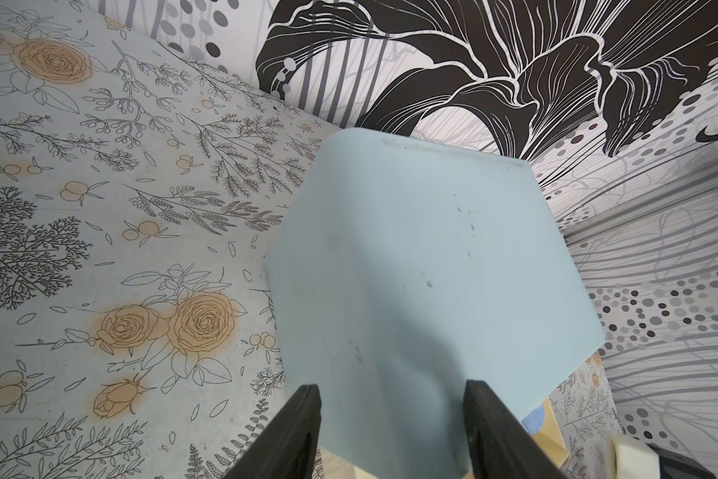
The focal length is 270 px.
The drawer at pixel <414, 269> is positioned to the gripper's right.
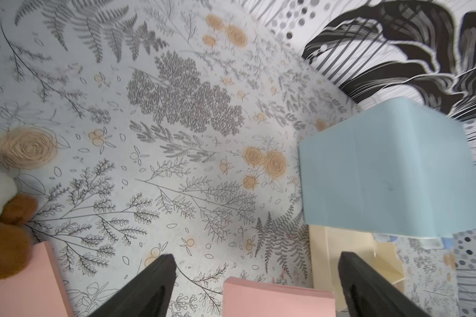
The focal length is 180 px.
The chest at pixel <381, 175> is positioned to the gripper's right.
